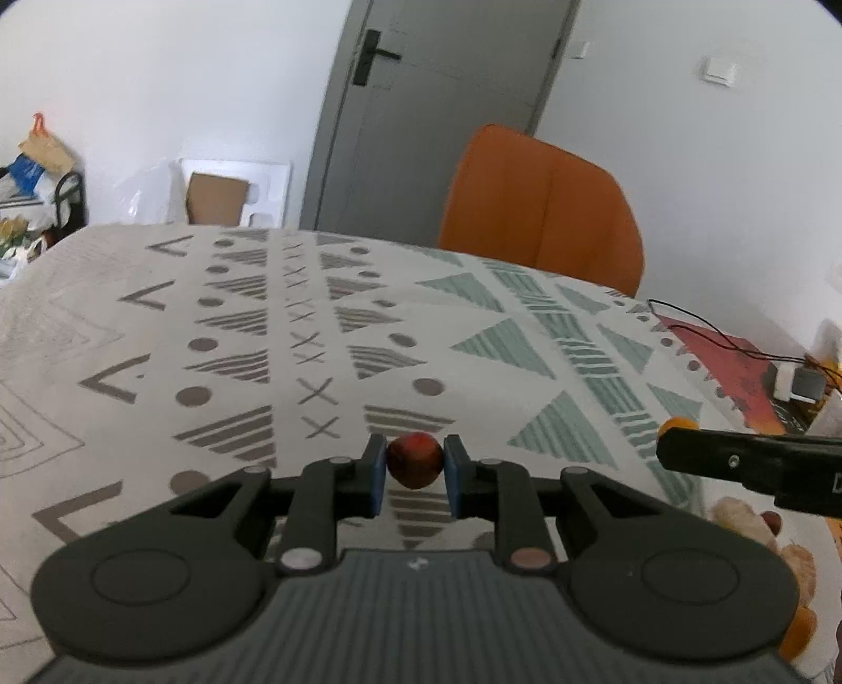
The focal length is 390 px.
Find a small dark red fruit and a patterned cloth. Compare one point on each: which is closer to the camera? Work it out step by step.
Small dark red fruit: at (413, 456), depth ≈ 13.4 cm
Patterned cloth: at (164, 359), depth ≈ 18.6 cm
Depths: 13.4 < 18.6
Closer: small dark red fruit
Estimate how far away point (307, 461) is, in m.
0.17
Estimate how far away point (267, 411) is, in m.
0.18
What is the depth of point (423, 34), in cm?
112.5
